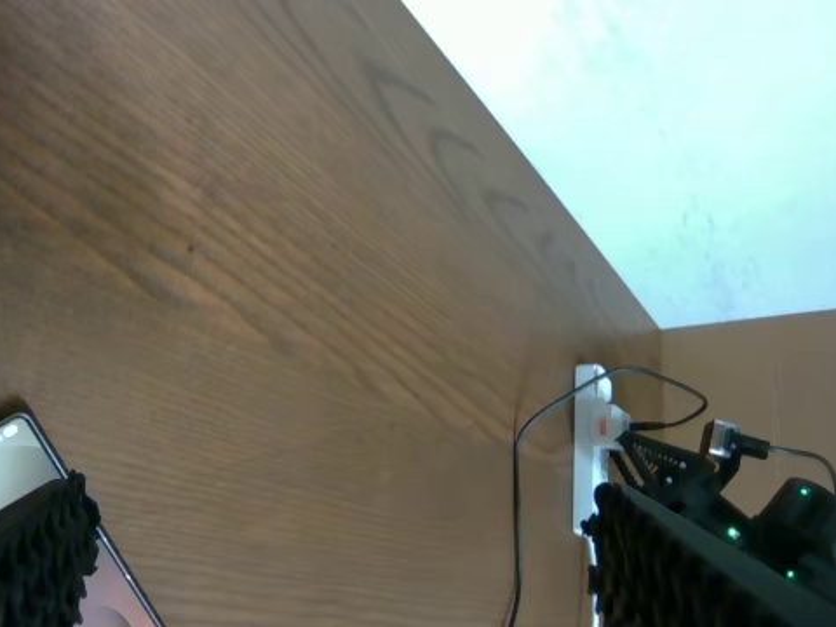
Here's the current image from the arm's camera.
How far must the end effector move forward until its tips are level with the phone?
About 4.1 inches.
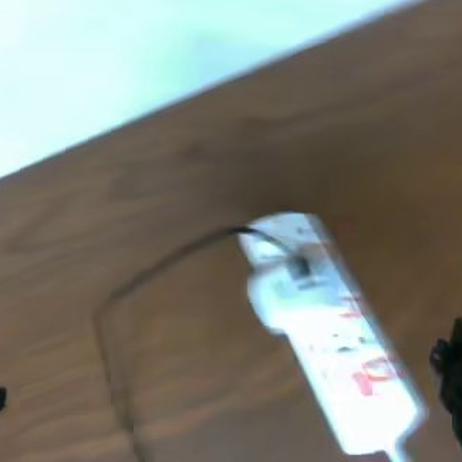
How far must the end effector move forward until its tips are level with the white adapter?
About 9.0 inches.
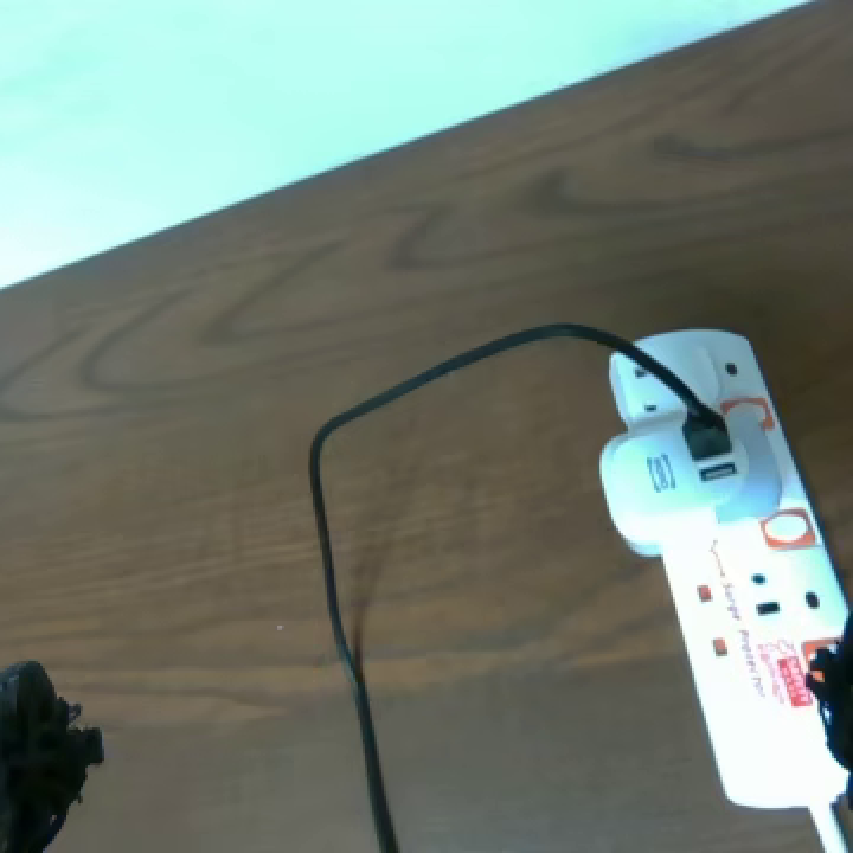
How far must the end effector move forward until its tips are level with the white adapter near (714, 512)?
About 7.6 inches.
